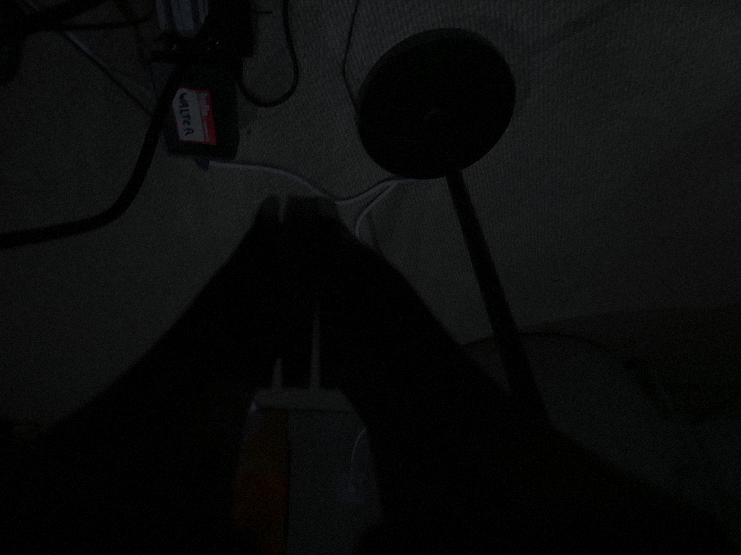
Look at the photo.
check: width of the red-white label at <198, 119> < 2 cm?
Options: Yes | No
No

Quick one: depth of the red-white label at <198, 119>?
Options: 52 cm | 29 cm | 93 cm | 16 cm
52 cm

